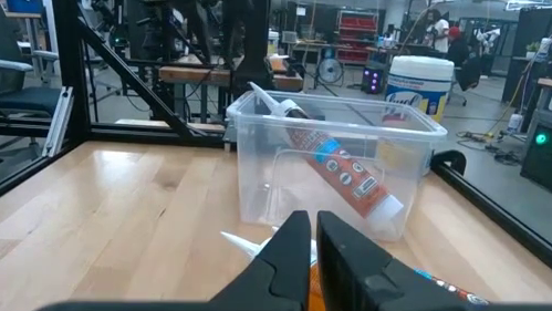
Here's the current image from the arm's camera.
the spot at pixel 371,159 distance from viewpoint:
401 mm
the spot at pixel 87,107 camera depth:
738 mm
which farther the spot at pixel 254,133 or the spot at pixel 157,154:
the spot at pixel 157,154
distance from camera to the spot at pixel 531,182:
2608 mm
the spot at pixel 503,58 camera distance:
4284 mm
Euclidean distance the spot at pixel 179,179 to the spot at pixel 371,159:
323 mm
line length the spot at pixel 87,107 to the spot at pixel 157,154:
194 mm
